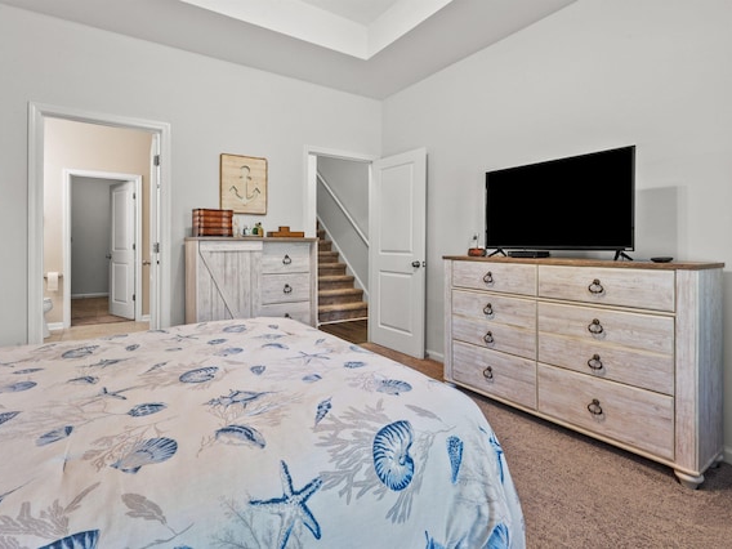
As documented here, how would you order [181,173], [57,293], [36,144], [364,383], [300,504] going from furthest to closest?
[57,293] > [181,173] > [36,144] > [364,383] > [300,504]

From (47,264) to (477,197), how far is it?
5.32 meters

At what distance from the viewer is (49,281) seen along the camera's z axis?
5.29m

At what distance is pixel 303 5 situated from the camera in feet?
10.8

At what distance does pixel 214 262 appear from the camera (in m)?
3.30

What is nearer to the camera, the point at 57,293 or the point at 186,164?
the point at 186,164

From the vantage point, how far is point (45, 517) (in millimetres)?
652

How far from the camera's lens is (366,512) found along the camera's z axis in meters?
0.83

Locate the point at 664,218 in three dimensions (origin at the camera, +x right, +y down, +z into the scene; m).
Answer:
(1.68, -0.32, 2.37)

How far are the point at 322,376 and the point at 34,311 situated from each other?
9.36 ft

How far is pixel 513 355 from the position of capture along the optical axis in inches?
107

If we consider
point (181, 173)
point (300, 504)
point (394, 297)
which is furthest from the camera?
point (394, 297)

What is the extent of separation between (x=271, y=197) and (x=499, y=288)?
2.28 metres

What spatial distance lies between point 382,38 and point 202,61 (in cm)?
151

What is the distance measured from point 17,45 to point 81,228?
215 inches

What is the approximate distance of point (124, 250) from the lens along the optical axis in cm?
596

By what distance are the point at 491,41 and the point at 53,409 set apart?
11.8 feet

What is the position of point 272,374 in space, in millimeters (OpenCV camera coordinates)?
(-281, 302, 1294)

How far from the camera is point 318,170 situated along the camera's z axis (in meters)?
6.93

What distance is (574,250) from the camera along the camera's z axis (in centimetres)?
268

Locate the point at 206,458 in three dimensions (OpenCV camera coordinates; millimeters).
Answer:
(-300, 347, 812)

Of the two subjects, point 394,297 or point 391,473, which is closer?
point 391,473

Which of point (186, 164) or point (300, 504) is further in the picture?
point (186, 164)
